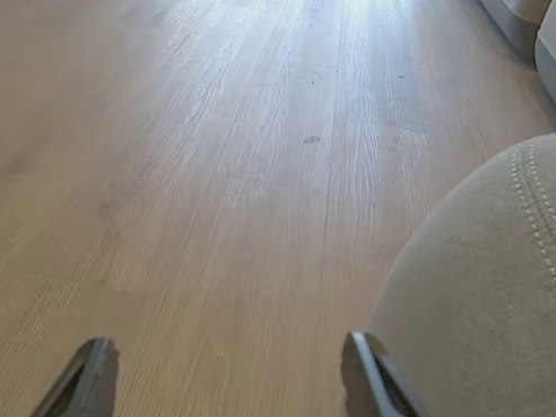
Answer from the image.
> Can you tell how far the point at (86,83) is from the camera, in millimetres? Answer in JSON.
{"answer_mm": 1046}
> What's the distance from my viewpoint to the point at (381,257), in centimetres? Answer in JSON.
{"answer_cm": 75.7}
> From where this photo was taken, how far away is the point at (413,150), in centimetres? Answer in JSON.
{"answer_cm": 102.0}
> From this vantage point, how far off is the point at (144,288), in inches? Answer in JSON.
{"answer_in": 25.0}
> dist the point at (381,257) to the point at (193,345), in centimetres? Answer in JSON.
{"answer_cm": 29.8}
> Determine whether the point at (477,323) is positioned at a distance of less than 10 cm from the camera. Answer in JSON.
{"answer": false}
